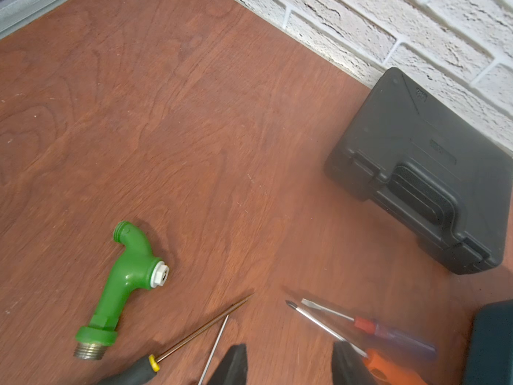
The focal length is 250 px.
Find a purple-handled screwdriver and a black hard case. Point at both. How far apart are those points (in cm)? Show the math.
Purple-handled screwdriver: pixel (369, 325), depth ≈ 28.0 cm
Black hard case: pixel (410, 159), depth ≈ 30.1 cm
Offset in the image plane ≈ 19.0 cm
Depth offset = 30.1 − 28.0 = 2.1 cm
Distance = √(offset in the image plane² + depth offset²) = √(19.0² + 2.1²) = 19.1 cm
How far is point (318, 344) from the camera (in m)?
0.259
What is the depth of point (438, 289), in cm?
32.5
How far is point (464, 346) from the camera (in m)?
0.306
